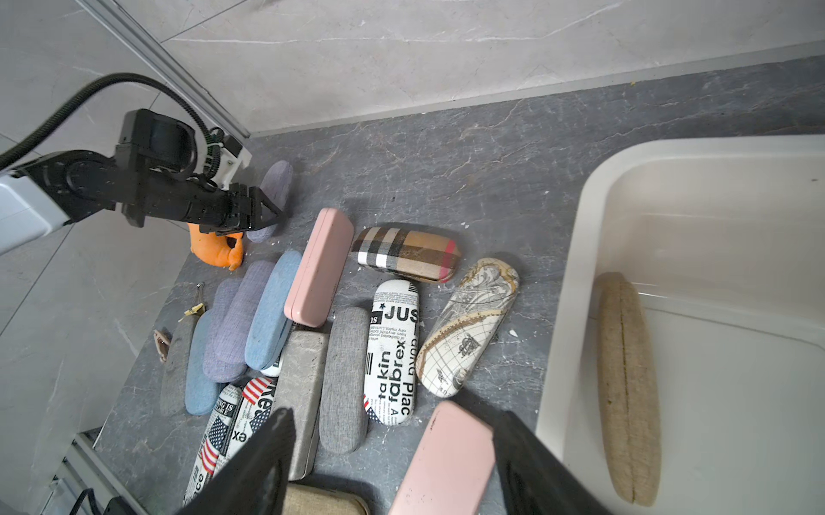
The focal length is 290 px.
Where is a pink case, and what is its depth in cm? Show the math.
Location: (313, 288)
Edges: (301, 323), (339, 210)
Size in the image = sqrt((339 - 301)**2 + (323 - 210)**2) = 119 px
Real size ~ 15.8 cm
Distance = focal length * real size / size in the image = 290 * 15.8 / 119 = 38.5 cm
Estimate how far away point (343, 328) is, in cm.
37.8
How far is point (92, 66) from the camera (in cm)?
55.8
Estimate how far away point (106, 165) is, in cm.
31.8
